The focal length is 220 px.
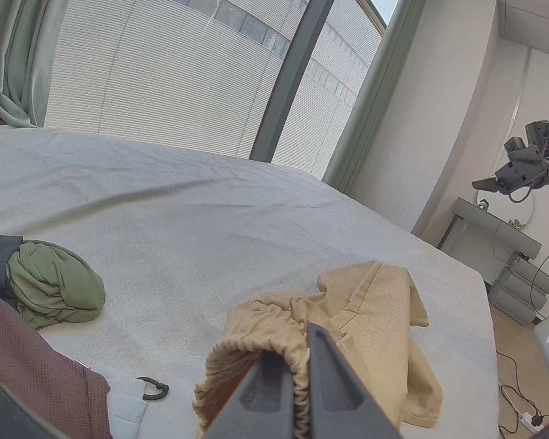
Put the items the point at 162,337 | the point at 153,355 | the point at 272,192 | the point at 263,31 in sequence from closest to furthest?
the point at 153,355, the point at 162,337, the point at 272,192, the point at 263,31

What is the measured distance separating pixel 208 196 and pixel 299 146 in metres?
1.25

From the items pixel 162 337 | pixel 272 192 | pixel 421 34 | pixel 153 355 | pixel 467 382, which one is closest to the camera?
pixel 153 355

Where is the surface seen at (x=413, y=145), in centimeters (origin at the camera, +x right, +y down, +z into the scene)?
(128.5, -69.1, 173.4)

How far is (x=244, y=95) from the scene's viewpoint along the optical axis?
1.29m

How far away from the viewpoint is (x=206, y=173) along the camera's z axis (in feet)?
2.61

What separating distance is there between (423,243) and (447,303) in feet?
1.85

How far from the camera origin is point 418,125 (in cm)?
167.5

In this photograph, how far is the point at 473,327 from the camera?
15.83 inches

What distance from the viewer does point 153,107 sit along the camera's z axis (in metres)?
1.00

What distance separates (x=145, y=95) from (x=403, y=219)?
217.6 centimetres

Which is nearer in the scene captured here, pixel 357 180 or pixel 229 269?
pixel 229 269

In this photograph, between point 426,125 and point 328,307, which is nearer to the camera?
point 328,307

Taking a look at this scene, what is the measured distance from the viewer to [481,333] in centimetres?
38.4

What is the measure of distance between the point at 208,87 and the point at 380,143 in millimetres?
1653

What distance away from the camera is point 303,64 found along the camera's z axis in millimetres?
1255

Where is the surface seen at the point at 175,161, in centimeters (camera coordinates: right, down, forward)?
(-38.7, -21.9, 79.8)

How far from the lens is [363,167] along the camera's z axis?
2.09 m

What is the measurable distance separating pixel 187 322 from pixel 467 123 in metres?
2.53

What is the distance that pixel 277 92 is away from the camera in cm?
137.1

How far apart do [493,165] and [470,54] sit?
3.898ft

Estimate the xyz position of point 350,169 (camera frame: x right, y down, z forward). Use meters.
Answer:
(0.719, -0.478, 1.980)

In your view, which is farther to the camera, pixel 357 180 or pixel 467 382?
pixel 357 180
